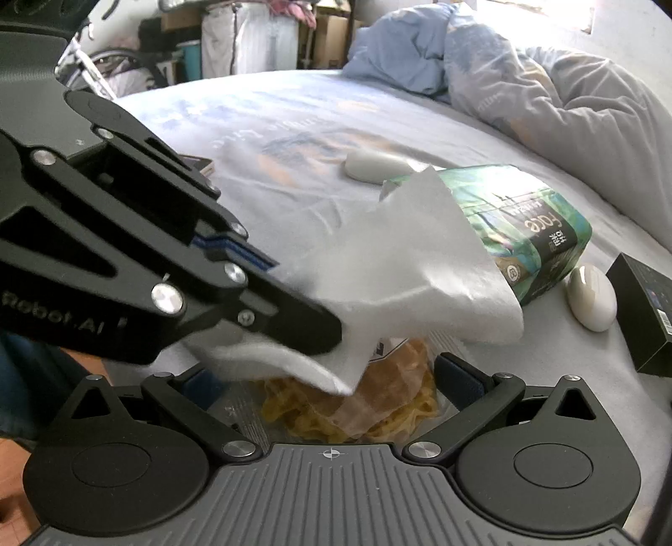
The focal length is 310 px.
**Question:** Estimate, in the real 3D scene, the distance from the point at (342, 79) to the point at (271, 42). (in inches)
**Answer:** Estimated: 22.0 in.

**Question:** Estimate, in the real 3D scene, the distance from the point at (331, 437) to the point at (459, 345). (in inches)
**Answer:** Estimated: 3.4 in.

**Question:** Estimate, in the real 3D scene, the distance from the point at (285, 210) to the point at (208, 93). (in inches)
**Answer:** Estimated: 20.5 in.

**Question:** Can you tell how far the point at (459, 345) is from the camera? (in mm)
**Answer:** 157 mm.

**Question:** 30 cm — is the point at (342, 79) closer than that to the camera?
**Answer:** No

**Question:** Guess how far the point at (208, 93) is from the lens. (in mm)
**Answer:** Depth: 550 mm.

